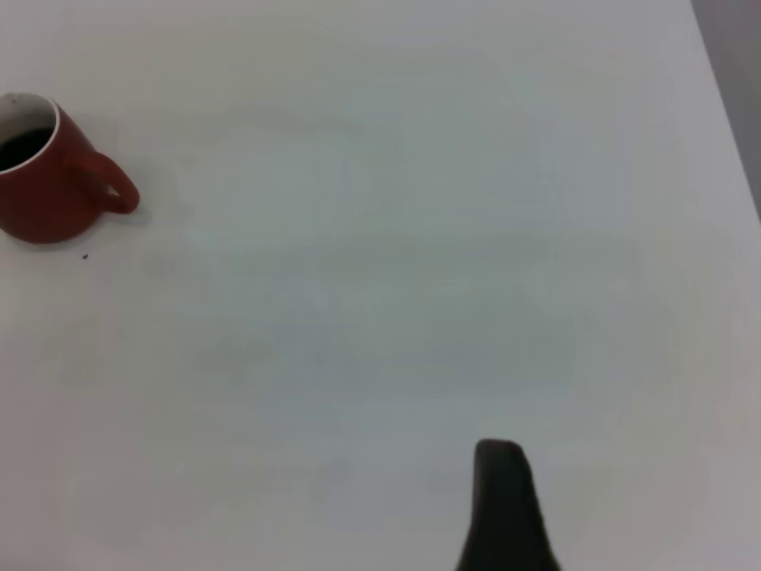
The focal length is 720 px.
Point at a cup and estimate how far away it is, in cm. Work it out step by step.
Position in the image: (56, 181)
Edge pixels: (70, 118), (70, 238)
Size in the image = 238 - 118 = 120 px
Actual size ≈ 9.5 cm
Depth = focal length * actual size / size in the image = 720 * 9.5 / 120 = 57.0 cm
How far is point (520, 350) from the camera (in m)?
0.520
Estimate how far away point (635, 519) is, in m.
0.460
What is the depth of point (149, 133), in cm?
63.0
